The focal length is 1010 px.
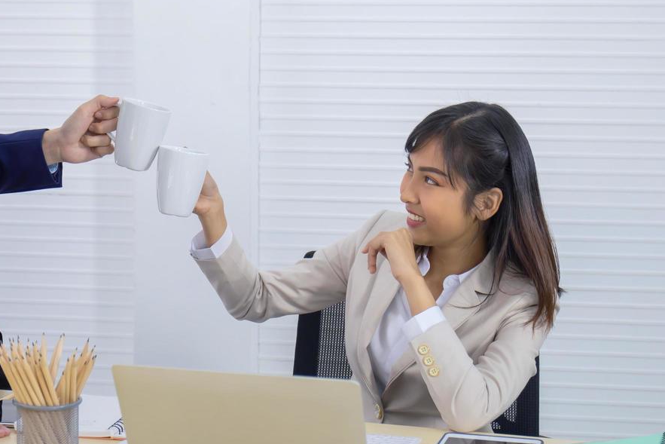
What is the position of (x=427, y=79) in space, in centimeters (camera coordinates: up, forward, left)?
(42, 302, -28)

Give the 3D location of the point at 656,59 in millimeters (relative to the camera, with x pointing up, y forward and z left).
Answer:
(465, 2949, -923)

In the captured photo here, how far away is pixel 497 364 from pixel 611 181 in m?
1.30

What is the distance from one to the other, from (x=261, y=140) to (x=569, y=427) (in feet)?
4.15

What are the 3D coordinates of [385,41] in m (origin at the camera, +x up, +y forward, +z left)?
(0.54, 3.02, -0.16)

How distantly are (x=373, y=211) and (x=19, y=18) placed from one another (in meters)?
1.27

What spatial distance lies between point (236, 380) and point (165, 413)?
0.39 feet

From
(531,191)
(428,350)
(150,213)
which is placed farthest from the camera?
(150,213)

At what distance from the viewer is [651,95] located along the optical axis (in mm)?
2959

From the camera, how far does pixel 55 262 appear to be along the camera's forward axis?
3.20 meters

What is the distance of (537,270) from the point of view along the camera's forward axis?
2.01 meters

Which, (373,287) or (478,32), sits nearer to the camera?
(373,287)

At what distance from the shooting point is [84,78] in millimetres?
3138

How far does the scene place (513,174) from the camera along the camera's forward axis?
2.06 m

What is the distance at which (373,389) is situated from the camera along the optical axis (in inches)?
81.0

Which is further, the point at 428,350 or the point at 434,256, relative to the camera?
the point at 434,256

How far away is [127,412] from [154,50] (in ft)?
5.52

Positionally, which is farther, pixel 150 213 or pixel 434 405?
pixel 150 213

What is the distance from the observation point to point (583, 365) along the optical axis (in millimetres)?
3055

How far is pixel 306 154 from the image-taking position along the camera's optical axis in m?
3.09

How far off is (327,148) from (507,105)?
0.55m

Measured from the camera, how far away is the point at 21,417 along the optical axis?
1405 mm

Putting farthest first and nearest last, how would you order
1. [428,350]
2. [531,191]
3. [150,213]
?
[150,213]
[531,191]
[428,350]
